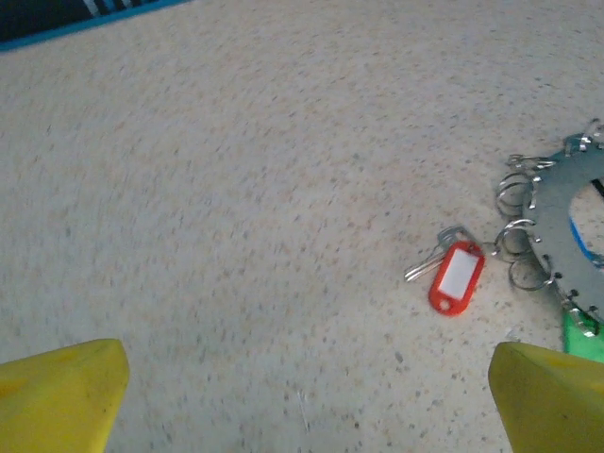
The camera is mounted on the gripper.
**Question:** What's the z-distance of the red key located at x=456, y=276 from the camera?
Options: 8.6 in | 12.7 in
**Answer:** 8.6 in

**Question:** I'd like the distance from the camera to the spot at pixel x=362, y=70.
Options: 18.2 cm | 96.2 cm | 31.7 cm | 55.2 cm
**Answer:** 31.7 cm

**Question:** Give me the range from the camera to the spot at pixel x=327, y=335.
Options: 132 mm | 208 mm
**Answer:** 208 mm

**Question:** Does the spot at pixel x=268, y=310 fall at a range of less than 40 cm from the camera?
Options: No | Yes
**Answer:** Yes

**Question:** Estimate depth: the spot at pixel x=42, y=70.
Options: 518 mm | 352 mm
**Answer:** 352 mm

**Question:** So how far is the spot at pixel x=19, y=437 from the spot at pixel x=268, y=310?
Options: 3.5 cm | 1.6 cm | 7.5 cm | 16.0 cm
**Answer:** 16.0 cm

